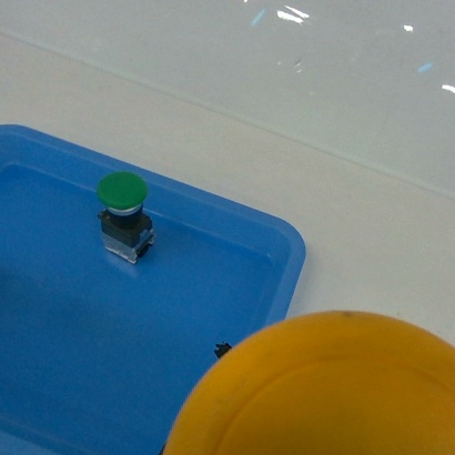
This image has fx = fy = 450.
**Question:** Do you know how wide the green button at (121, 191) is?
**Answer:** 3.6 centimeters.

